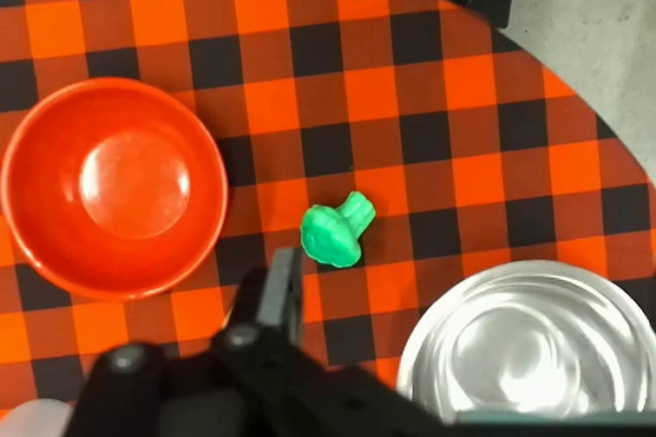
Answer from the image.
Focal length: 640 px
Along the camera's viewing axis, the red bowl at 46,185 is 48.4 cm out.
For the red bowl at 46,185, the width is 16.0 cm.
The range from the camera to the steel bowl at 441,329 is 47.6 cm.
